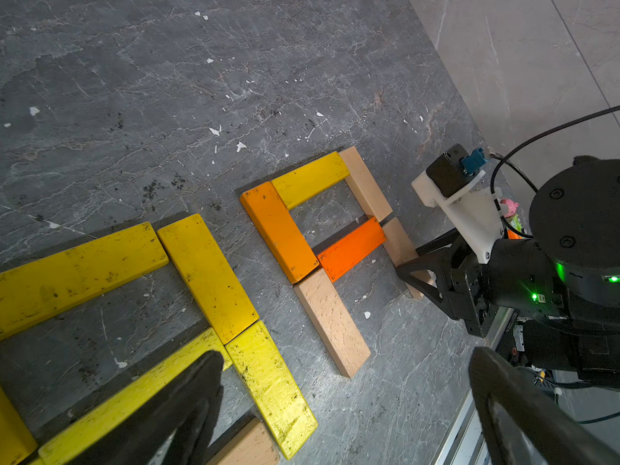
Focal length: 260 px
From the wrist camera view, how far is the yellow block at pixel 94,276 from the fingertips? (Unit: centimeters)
16.8 cm, roughly.
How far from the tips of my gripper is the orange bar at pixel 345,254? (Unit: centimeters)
16.8 cm.
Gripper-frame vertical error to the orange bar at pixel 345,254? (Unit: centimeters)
Move 5.7 cm down.
